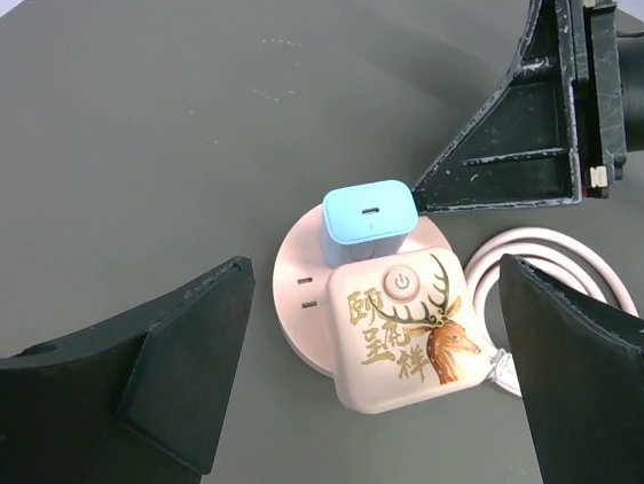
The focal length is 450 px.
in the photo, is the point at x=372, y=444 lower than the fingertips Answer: yep
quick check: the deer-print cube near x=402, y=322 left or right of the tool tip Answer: right
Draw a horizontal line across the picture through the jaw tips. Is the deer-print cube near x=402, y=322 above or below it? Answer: below
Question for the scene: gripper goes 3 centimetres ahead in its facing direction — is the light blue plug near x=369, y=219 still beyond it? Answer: yep
